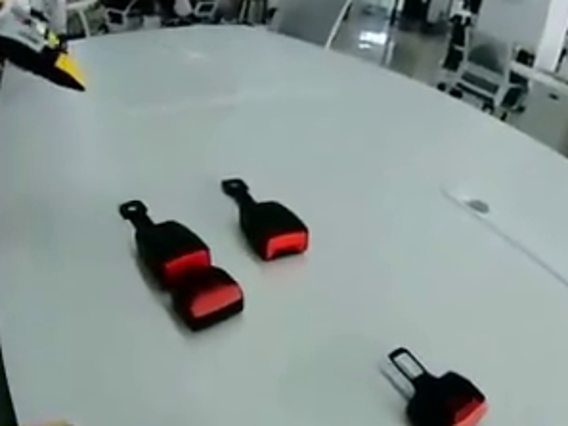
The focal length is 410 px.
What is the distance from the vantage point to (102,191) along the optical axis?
0.470 meters

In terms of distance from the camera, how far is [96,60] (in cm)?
107.8

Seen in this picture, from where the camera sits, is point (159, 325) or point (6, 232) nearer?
point (159, 325)

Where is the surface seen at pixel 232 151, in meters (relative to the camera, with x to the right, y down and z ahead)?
(-0.076, -0.092, 0.597)

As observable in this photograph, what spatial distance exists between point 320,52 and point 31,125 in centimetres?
105.0

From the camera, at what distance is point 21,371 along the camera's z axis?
25.0 centimetres

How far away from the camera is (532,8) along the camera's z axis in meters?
3.952

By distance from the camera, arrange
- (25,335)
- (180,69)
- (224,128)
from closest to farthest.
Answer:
(25,335)
(224,128)
(180,69)

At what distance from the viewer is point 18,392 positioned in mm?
234

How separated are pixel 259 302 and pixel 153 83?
0.708 m

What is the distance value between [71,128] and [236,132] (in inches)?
11.50

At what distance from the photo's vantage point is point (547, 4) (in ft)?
12.310

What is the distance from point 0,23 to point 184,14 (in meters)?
5.768

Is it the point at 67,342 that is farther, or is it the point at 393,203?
the point at 393,203

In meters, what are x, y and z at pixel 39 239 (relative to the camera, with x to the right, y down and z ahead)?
(-0.265, 0.022, 0.382)

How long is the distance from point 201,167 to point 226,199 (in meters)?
0.089

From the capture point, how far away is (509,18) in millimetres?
4245

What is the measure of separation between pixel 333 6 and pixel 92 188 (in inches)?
59.97

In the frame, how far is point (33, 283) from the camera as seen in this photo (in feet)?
1.079

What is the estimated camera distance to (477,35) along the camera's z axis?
2.955m

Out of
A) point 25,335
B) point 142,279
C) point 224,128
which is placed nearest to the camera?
point 25,335

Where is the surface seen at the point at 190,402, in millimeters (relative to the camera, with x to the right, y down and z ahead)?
(-67, 132, 258)

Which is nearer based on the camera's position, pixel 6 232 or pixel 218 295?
pixel 218 295
